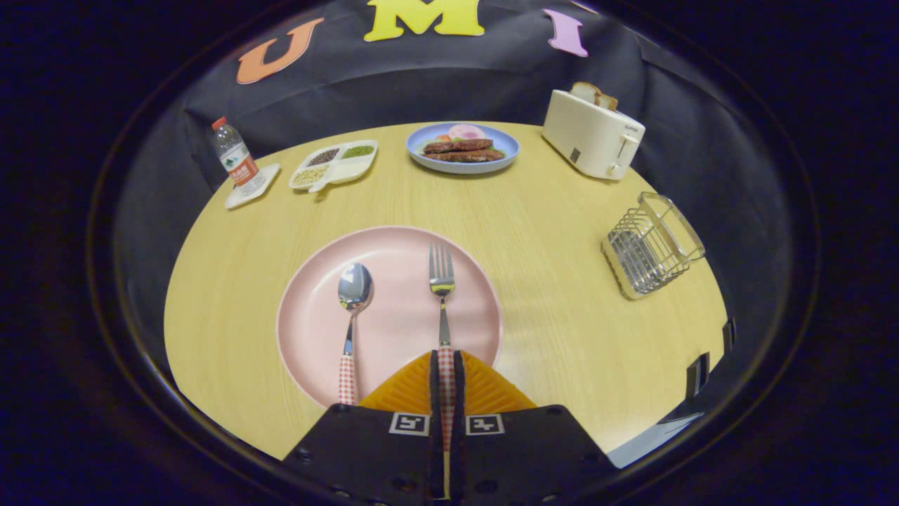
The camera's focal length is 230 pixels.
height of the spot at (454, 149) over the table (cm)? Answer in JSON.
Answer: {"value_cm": 3.0}
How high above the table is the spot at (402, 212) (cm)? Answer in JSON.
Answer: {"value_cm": 0.0}
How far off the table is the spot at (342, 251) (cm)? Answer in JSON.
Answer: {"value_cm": 2.1}
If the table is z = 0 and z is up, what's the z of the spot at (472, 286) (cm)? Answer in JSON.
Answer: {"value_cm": 1.8}
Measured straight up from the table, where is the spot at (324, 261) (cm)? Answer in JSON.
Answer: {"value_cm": 2.3}
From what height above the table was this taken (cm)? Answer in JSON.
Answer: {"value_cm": 20.3}
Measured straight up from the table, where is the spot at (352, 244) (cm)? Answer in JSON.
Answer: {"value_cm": 2.2}
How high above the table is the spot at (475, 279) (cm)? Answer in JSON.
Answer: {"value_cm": 2.2}
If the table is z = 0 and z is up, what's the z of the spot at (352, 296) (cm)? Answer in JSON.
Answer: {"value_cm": 1.9}
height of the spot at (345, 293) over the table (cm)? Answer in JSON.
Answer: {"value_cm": 1.8}
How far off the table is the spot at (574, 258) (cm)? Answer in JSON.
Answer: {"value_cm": 0.0}
